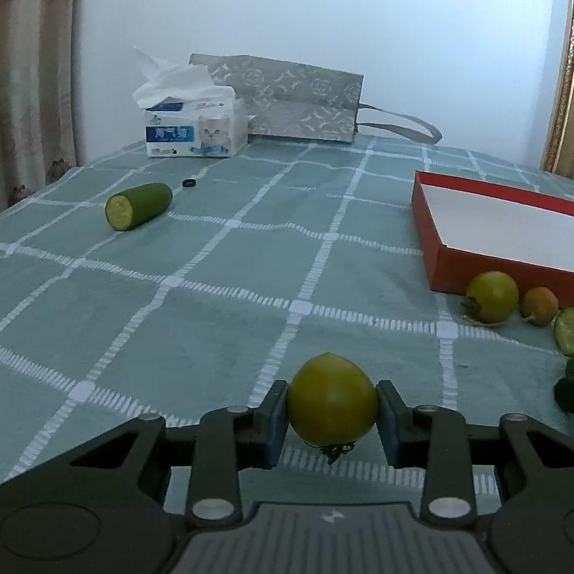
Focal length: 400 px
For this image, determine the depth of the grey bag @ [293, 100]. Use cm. around 58.8cm
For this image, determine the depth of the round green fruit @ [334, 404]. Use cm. around 13.0cm
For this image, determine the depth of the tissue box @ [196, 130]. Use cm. around 48.6cm
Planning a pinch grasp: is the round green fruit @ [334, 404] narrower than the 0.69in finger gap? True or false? false
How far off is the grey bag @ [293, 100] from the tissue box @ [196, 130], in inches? around 7.1in
